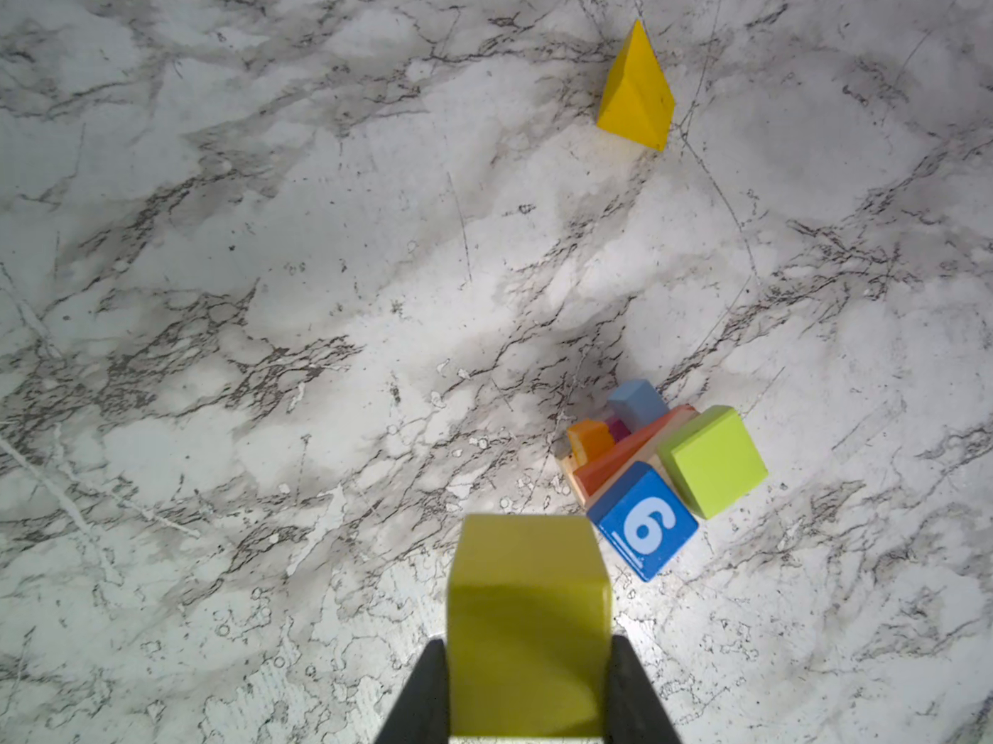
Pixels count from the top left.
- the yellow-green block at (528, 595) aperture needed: 2.9 centimetres
